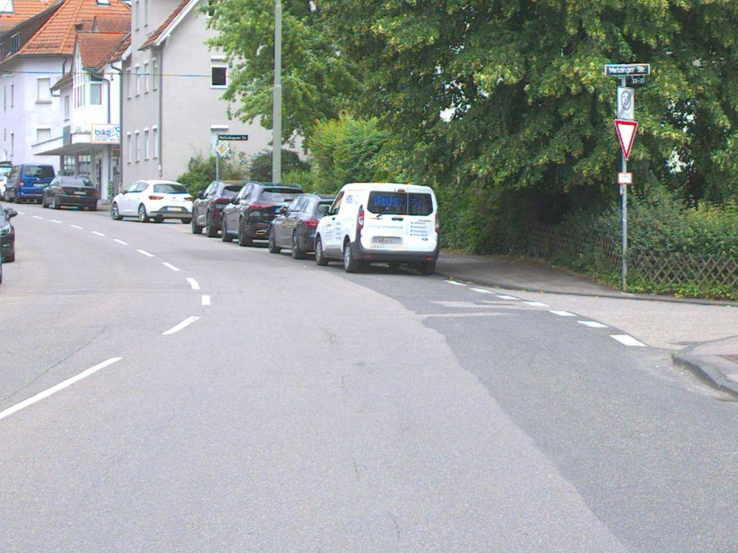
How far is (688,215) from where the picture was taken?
40782mm

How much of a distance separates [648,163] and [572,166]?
3910mm

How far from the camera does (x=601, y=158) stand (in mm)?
43656

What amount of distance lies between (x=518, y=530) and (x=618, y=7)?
1268 inches

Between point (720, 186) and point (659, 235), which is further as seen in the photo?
point (720, 186)

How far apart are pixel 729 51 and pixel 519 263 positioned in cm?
630

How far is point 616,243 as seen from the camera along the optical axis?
141 ft

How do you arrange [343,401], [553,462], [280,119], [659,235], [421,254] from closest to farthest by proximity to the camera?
[553,462]
[343,401]
[659,235]
[421,254]
[280,119]

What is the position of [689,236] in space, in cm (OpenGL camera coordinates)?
(584, 72, -4050)

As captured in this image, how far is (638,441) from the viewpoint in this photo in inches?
560

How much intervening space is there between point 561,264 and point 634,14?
590 cm

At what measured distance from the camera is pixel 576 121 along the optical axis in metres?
43.5

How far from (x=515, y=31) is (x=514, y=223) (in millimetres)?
5171

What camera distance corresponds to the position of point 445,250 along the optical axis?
43766 millimetres

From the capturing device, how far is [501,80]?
41932 millimetres

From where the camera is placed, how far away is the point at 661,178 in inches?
1669

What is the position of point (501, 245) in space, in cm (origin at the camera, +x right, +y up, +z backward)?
(296, 71, -4987)

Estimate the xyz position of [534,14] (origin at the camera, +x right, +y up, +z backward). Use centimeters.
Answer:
(318, 500, -4264)

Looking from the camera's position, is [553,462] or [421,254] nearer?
[553,462]

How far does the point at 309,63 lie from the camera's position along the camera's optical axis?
7878cm

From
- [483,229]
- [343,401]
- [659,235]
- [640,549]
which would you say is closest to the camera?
[640,549]

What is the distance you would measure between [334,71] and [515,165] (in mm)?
35880

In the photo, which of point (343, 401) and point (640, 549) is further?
point (343, 401)
